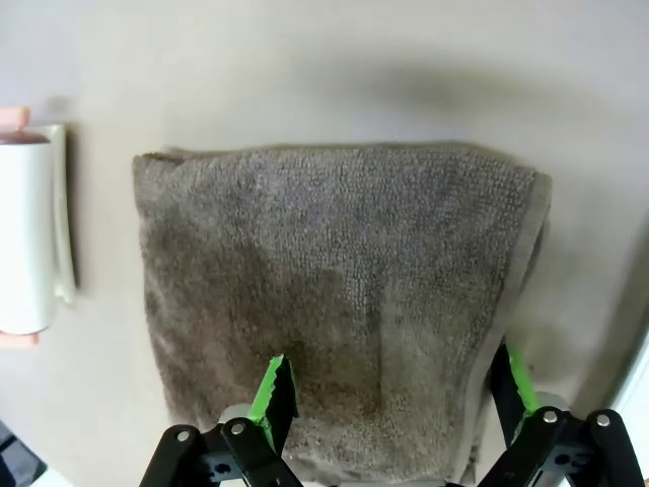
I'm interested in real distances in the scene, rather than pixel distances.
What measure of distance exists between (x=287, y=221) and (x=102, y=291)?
0.14 metres

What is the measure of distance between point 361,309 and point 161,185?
0.09 metres

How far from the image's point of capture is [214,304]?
154mm

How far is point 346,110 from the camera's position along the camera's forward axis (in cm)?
12.6

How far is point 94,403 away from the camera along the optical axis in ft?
0.78

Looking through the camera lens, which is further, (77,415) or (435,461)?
(77,415)

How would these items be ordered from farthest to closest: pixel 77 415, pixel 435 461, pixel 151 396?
pixel 77 415 > pixel 151 396 > pixel 435 461

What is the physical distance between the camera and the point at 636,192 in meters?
0.10

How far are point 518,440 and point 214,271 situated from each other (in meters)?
0.12

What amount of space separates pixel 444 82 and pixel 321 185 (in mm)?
56

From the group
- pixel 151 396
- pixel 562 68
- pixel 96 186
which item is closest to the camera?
pixel 562 68

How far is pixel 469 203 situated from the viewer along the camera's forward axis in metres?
0.11

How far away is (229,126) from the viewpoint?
0.14 m

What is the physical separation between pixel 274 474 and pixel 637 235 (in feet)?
0.48

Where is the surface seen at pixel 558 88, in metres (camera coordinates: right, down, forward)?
(0.083, -0.058, 0.101)

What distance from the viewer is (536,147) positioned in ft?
0.36

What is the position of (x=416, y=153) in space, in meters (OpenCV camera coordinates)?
(0.031, -0.032, 0.113)

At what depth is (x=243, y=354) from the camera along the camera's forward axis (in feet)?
0.51

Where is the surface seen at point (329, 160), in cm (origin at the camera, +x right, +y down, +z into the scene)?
(0.3, -3.2, 12.2)

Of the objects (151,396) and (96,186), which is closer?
(96,186)

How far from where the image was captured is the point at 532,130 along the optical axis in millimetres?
108

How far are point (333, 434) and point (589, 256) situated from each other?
12.6cm
